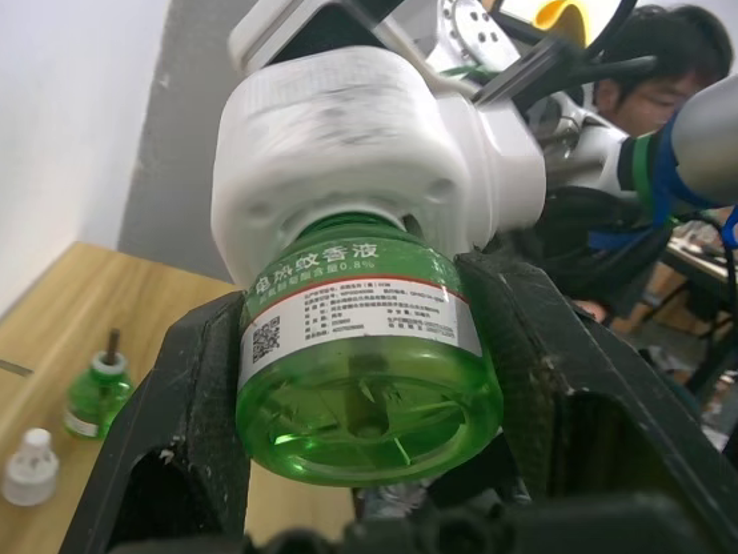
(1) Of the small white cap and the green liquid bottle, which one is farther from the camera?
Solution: small white cap
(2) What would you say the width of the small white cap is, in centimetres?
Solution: 2.7
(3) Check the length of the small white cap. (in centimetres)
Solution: 4.3
